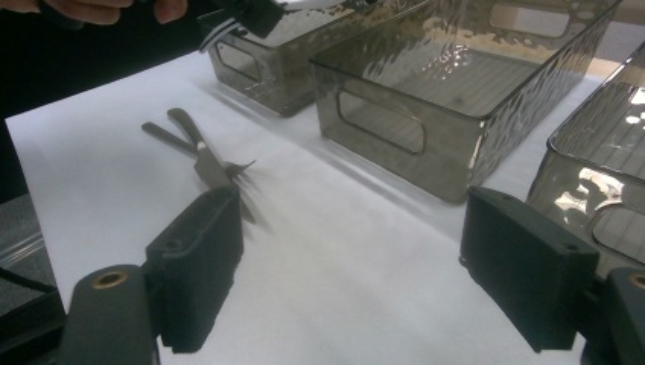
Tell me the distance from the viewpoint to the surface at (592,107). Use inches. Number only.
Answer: 7.9
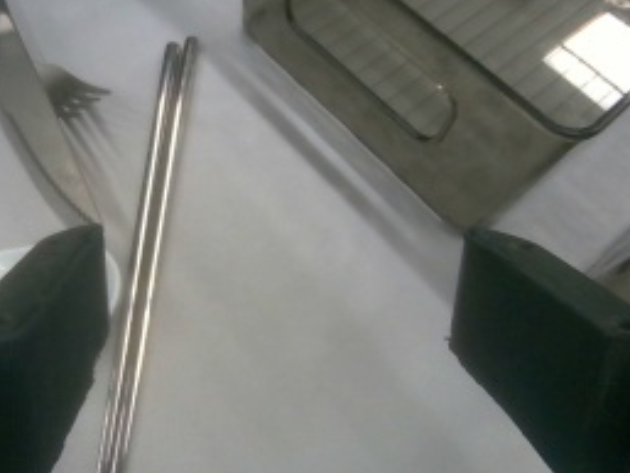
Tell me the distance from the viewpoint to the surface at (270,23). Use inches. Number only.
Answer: 9.2
